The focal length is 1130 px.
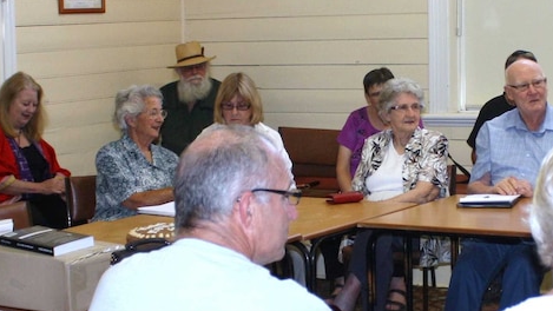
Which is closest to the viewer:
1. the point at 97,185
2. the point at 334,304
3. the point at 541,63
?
the point at 334,304

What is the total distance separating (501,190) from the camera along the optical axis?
5.00 meters

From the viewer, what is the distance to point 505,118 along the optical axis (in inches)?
208

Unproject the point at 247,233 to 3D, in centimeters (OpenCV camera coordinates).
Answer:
(-5, 14, 209)

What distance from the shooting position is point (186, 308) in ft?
6.05

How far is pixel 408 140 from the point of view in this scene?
5.45 metres

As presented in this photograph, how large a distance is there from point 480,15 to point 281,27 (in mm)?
1294

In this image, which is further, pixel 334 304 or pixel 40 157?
pixel 40 157

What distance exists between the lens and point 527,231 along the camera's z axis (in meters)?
4.17

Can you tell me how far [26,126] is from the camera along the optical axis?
601 centimetres

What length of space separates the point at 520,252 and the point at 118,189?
1.78 m

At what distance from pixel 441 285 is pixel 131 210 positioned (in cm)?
249

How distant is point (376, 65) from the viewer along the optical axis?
697 cm

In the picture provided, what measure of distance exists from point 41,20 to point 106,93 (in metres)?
0.72

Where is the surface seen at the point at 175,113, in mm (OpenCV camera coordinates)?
(-635, -262, 7038)

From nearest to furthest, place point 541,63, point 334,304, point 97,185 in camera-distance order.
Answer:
point 334,304 → point 97,185 → point 541,63

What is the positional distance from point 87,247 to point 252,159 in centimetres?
130

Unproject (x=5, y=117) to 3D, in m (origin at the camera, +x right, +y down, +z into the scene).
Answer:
(-1.42, -0.20, 5.86)

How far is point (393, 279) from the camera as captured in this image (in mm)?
5855

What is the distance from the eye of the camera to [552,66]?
6.55m

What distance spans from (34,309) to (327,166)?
12.6 feet

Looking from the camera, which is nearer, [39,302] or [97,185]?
[39,302]

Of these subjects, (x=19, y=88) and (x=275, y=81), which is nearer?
(x=19, y=88)
